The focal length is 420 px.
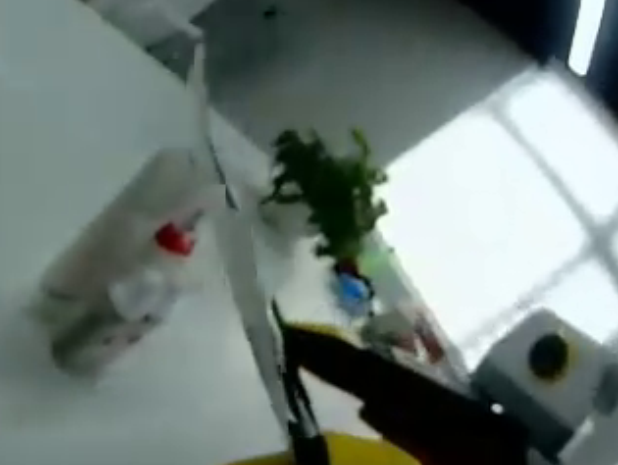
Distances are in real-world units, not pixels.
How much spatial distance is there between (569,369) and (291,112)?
2948 mm

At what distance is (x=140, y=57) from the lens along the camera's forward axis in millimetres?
1030

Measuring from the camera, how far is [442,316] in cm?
236.3

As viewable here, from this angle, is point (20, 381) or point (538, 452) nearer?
point (538, 452)

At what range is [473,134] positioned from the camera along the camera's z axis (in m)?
2.536

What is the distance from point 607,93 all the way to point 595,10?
0.925 meters

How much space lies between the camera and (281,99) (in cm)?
301.3

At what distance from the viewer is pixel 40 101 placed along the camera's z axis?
18.28 inches

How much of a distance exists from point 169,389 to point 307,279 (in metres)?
0.765

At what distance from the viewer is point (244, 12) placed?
10.881 feet

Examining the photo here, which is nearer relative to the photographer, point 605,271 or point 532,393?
point 532,393

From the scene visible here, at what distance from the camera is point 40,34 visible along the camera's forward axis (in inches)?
21.86

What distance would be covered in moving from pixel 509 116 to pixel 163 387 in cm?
273.6

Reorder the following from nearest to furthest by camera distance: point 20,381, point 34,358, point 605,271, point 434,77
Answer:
point 20,381
point 34,358
point 605,271
point 434,77

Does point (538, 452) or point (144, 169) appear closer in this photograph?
point (538, 452)

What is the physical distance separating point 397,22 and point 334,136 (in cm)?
108.1

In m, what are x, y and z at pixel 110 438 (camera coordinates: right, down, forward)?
(-0.157, 0.163, 0.276)

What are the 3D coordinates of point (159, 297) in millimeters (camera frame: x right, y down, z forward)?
(-106, 46, 282)

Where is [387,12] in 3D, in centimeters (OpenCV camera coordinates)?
(62.3, -172.9, 292.5)

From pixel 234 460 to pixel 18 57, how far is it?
1.992ft

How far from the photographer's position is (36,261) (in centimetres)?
31.9

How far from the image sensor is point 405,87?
9.023 feet

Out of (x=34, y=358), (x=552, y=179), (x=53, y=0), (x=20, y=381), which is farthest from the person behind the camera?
(x=552, y=179)
